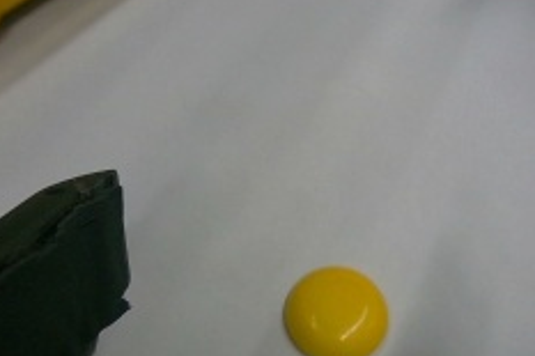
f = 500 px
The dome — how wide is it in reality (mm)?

approx. 29 millimeters

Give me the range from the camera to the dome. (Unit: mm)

approx. 139 millimeters

